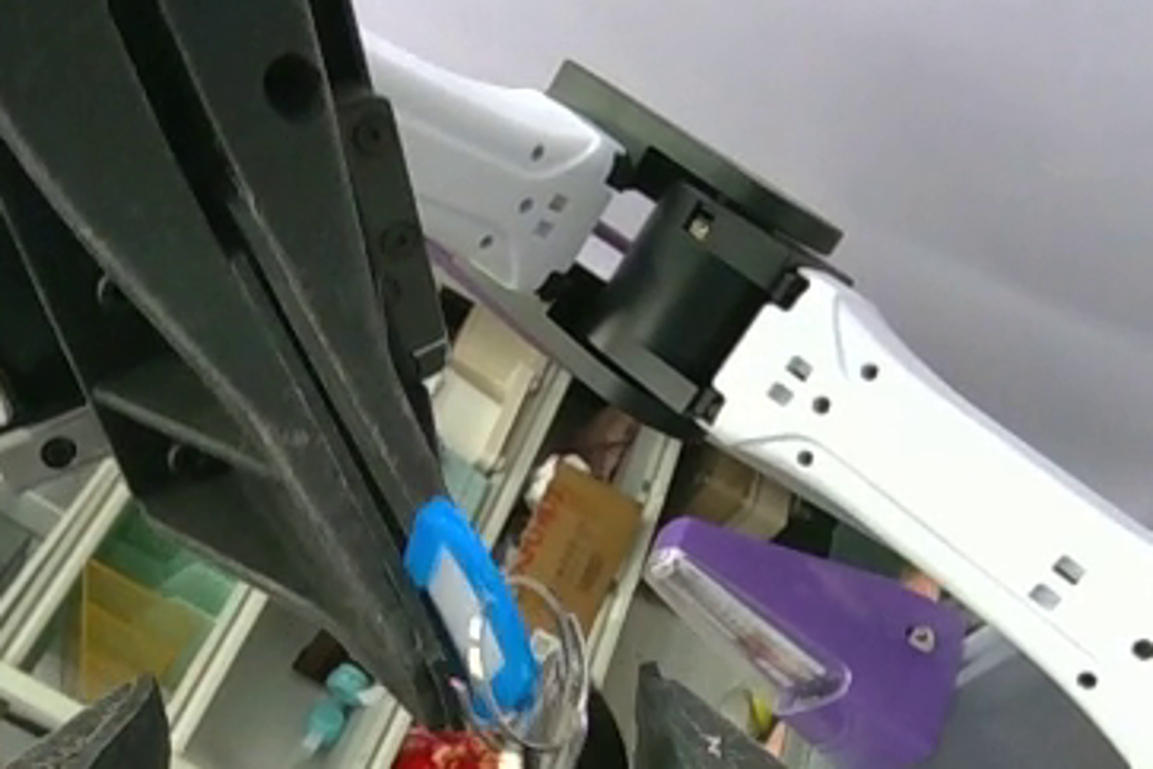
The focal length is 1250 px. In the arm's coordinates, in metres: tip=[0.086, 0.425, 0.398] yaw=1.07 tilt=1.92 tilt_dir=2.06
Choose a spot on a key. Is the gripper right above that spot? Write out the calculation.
Key: at (471, 592)
Spot straight below the gripper: (437, 728)
Error right in the picture ~ 0.017 m
Error up in the picture ~ -0.002 m
Picture right, in the arm's axes = (cos(yaw), sin(yaw)) = (cos(1.07), sin(1.07)) = (0.480, 0.877)
Picture up, in the arm's axes = (-sin(yaw), cos(yaw)) = (-0.877, 0.480)
Move = error right * picture right + error up * picture up = 0.017 * (0.480, 0.877) + (-0.002) * (-0.877, 0.480) = (0.010, 0.014) m
Goal = tip + move = (0.086, 0.425) + (0.010, 0.014) = (0.096, 0.439) m
Length of the move = sqrt(0.010**2 + 0.014**2) = 0.017 m
Lined up (within 0.02 m)? 0.017 < 0.02, so yes
